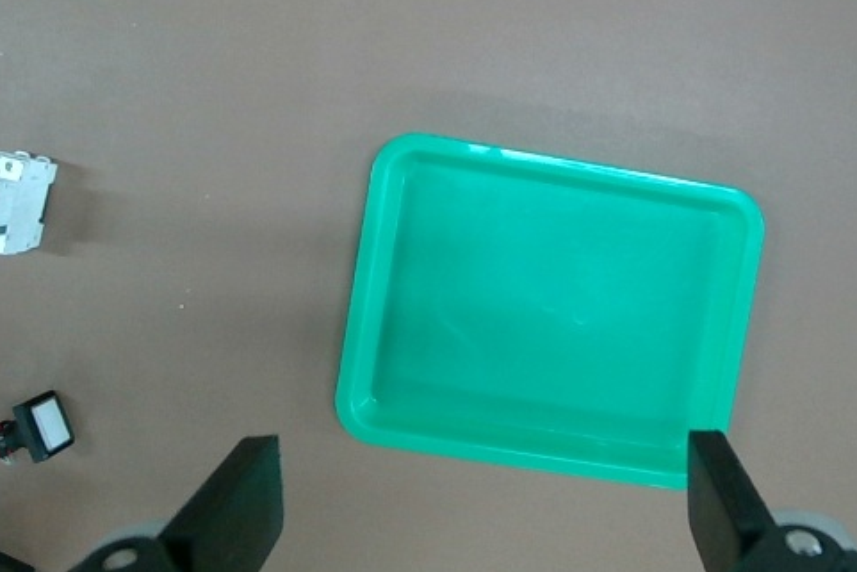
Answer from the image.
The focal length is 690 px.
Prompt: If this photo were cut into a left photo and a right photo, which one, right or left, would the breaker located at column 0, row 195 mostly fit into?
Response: left

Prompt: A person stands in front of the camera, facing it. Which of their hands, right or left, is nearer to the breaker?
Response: right

